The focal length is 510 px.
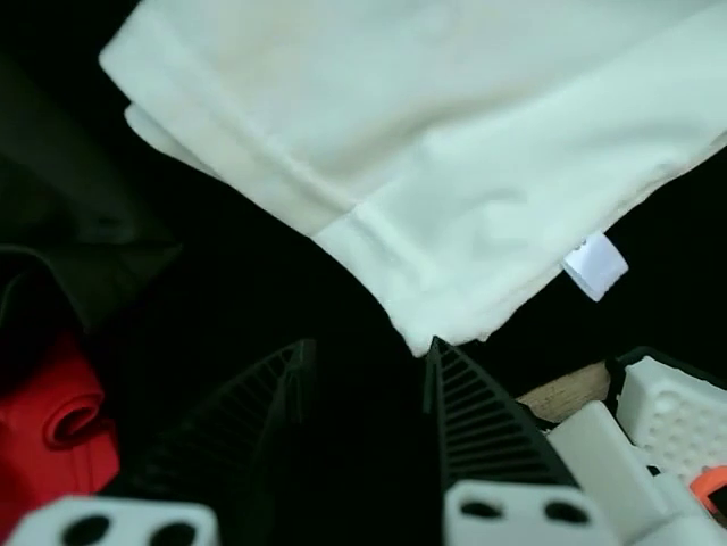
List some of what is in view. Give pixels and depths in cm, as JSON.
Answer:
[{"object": "small white tag", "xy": [593, 265], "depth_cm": 17.9}]

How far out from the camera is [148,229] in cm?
18.2

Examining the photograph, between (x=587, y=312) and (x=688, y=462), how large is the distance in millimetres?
69

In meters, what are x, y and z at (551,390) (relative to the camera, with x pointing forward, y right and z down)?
(0.206, 0.075, 0.049)

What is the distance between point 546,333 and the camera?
196 mm

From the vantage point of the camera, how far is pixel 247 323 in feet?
0.651

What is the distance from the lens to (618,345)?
19.8 cm

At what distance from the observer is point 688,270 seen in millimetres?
185

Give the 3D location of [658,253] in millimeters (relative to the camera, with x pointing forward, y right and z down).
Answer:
(182, 104, -5)

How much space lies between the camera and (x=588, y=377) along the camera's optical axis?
0.204 m

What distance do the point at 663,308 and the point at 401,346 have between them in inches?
3.87

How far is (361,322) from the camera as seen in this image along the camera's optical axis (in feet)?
0.646

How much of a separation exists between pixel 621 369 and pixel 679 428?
0.093ft

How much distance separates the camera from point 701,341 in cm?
19.7

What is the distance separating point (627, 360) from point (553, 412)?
36mm
